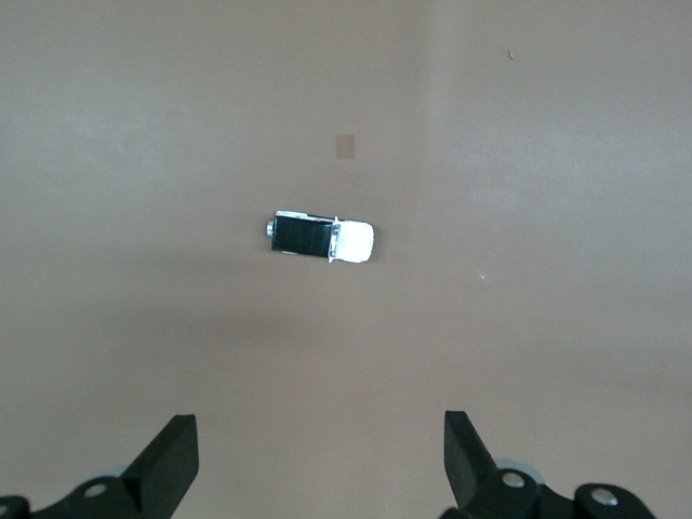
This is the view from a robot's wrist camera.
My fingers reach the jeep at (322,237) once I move 2.3 cm left, 6.4 cm up and 36.6 cm forward.
